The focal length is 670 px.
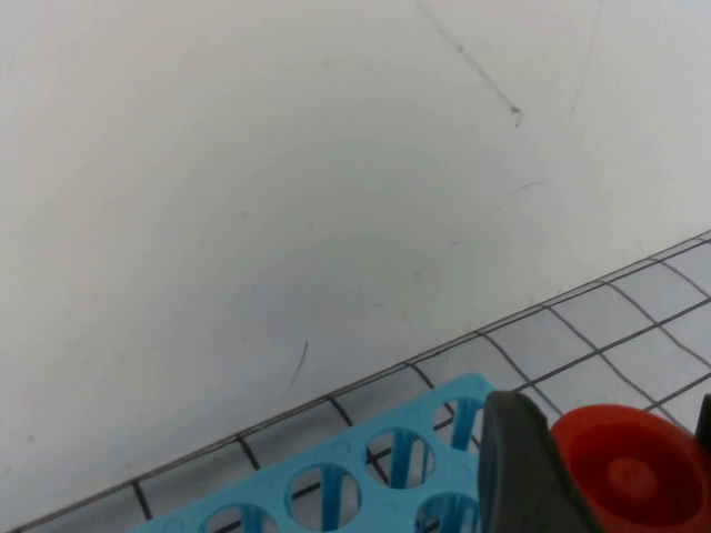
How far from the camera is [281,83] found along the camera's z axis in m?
0.230

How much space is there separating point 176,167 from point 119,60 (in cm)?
4.0

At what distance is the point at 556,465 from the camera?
0.088 meters

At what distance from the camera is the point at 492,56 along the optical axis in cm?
27.1

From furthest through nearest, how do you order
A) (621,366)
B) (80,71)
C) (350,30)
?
1. (621,366)
2. (350,30)
3. (80,71)

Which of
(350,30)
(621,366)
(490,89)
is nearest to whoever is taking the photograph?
(350,30)

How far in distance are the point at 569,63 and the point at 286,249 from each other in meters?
0.148

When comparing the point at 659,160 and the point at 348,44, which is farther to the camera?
the point at 659,160

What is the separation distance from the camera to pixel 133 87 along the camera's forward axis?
20.5 cm

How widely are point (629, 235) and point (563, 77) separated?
0.515 feet

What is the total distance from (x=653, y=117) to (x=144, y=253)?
0.266 m

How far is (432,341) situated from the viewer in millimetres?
379

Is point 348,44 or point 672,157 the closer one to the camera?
point 348,44

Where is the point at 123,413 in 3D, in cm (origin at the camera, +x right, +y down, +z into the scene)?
(-9.9, 5.8, 28.5)

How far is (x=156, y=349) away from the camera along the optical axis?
274 millimetres

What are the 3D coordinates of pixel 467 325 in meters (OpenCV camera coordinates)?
(0.061, 0.029, 0.386)

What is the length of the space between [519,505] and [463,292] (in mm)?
287

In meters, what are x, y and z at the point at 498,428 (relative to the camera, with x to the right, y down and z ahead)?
(0.020, 0.022, 0.099)

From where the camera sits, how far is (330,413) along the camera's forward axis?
347 millimetres

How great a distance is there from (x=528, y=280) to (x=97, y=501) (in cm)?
25.0

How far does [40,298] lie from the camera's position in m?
0.232

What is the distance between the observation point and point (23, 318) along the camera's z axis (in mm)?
233
